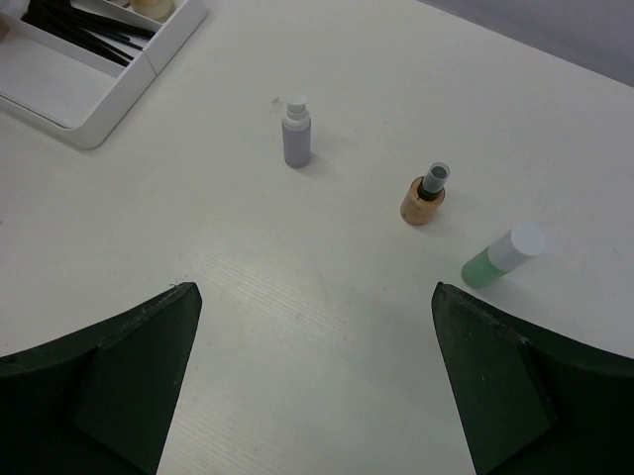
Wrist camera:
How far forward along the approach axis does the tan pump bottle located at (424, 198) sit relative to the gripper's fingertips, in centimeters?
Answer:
20.5 centimeters
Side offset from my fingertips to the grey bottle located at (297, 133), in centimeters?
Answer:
1.8 centimeters to the left
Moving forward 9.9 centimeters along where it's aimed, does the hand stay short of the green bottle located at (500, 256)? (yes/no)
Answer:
yes
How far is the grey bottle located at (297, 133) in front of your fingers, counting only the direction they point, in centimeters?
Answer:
25.9 centimeters
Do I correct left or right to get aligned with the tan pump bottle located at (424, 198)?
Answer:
right
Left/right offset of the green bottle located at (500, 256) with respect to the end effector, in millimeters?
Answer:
163 millimeters to the right
